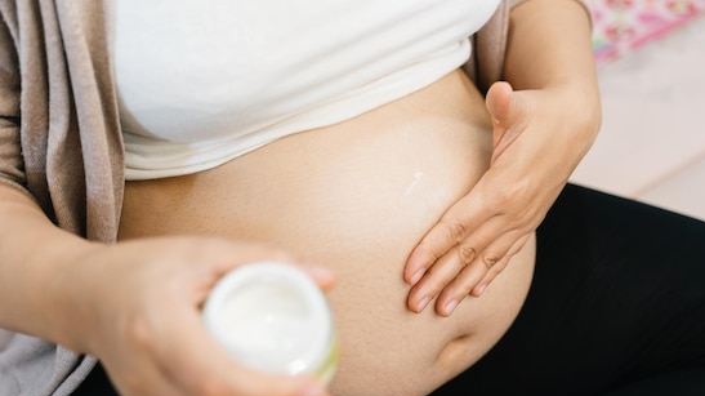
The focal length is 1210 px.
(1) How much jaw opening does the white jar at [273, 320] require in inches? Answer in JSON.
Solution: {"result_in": 2.4}
